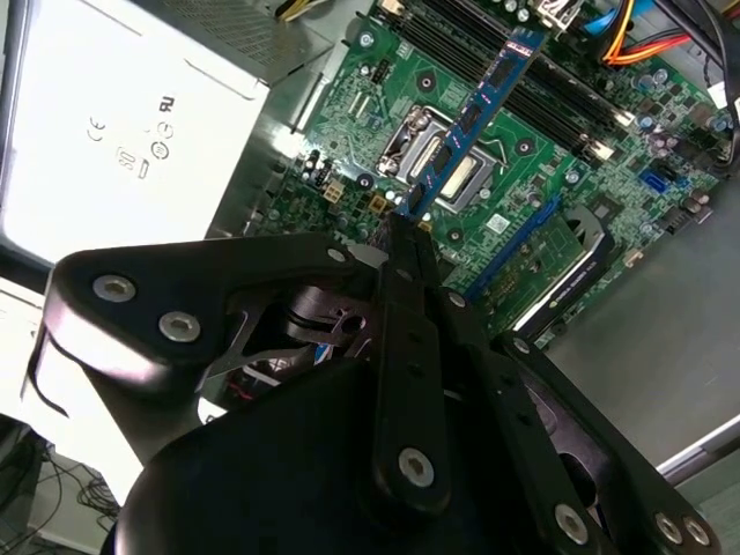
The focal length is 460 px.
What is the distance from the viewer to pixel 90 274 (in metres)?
0.072

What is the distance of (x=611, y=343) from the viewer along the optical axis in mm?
311

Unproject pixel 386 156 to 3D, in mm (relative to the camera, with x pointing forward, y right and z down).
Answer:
(299, 12, -77)

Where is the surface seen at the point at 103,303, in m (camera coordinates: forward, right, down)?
(0.069, -0.040, 0.004)

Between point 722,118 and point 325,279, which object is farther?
point 722,118

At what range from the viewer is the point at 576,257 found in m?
0.252

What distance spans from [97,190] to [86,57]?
0.048 m

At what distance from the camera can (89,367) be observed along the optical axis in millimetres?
70

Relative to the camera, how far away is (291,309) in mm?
108

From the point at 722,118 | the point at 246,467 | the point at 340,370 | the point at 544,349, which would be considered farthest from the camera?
the point at 544,349

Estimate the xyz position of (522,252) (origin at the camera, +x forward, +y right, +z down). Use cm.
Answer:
(30.2, 10.2, -1.5)

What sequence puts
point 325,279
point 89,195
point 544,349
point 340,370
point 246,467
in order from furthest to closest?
point 544,349, point 89,195, point 325,279, point 340,370, point 246,467

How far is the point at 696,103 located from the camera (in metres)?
0.268

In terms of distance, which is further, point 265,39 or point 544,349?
point 544,349

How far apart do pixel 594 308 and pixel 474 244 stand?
10.5 cm

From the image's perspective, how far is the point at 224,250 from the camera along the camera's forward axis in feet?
0.309

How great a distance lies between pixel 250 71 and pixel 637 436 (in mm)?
258

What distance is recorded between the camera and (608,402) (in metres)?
0.286

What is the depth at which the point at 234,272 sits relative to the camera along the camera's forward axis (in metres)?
0.089

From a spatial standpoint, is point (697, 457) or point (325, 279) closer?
point (325, 279)

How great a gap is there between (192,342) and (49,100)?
0.140 m

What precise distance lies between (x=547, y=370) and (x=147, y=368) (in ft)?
0.302

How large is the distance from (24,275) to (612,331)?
34.2 cm
